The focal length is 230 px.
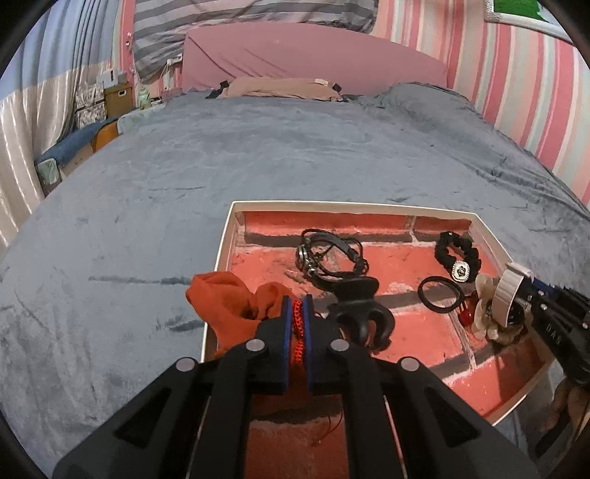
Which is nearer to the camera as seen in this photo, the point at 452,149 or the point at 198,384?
the point at 198,384

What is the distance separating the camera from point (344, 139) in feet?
1.631

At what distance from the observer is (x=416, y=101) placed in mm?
958

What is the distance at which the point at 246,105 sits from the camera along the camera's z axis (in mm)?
755

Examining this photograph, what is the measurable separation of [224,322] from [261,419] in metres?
0.078

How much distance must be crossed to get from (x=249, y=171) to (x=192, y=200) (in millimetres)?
109

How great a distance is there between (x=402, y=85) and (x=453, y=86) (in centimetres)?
58.7

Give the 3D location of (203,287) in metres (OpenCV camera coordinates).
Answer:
(-0.045, 0.022, 0.103)

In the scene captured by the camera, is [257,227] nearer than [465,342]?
No

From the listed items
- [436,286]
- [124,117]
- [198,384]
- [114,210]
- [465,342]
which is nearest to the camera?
[198,384]

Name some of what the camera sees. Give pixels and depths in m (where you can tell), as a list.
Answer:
- black cord bracelet (328,254)
- orange pouch (225,306): 0.096 m
- grey-blue plush blanket (221,166): 0.348 m
- striped wall (516,92)
- shallow white-rimmed tray (226,236): 0.185 m
- pink headboard (313,59): 1.139 m

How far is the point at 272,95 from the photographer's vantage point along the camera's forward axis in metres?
1.016

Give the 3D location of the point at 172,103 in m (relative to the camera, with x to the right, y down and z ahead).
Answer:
(-0.639, -0.717, 0.887)

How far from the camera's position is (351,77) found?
120.8cm

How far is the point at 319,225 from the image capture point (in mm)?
242

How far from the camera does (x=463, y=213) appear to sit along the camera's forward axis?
0.252m

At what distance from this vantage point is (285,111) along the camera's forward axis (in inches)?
27.30

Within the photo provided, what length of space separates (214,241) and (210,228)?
0.023 m
